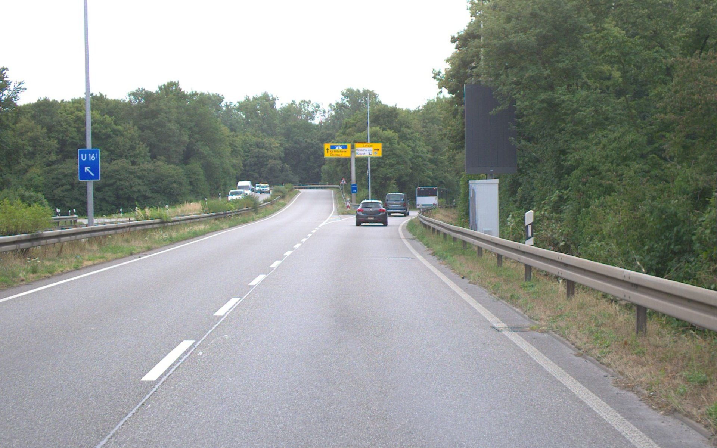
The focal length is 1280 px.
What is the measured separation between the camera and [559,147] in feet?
128

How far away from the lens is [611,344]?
1227 cm

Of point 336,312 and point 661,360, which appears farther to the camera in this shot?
point 336,312

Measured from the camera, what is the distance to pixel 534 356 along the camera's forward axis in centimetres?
1230

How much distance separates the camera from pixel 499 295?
19.4 metres

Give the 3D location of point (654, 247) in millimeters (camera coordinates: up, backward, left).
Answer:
(-573, -26450, -6158)

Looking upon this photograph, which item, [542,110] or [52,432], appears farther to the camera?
[542,110]

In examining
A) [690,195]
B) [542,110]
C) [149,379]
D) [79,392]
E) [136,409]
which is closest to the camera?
[136,409]

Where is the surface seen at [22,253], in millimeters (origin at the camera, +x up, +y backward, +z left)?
(-683, -26048, 6785)

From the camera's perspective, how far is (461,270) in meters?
26.3

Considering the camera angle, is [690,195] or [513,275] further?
[690,195]

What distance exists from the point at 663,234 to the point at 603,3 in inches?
609

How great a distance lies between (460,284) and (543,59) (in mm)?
18994

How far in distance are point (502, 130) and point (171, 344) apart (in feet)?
99.5

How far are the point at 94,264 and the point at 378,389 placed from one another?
1804 centimetres

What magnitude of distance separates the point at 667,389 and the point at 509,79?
29632 mm

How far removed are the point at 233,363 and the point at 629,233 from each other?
1636 cm

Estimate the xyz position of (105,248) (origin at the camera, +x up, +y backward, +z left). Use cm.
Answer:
(-75, -3353, 656)

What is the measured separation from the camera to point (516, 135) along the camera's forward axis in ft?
139

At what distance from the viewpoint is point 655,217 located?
26.7 meters

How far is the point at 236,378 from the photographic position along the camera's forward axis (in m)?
10.7

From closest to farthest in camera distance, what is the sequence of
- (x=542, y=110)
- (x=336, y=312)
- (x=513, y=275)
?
(x=336, y=312)
(x=513, y=275)
(x=542, y=110)

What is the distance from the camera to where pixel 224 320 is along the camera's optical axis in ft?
51.5
